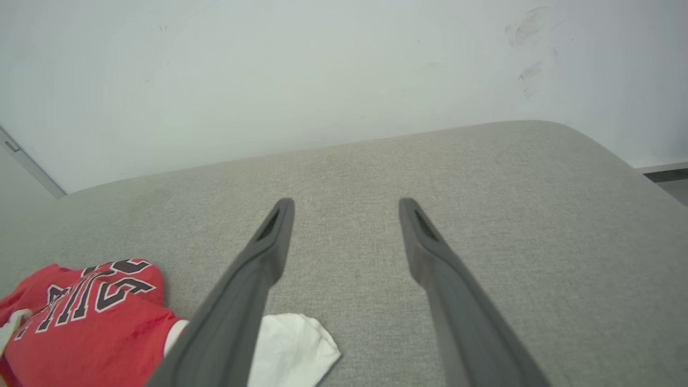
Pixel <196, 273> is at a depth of 11.3 in.
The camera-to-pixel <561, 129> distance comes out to 16.2 in.
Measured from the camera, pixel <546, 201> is 11.2 in away.
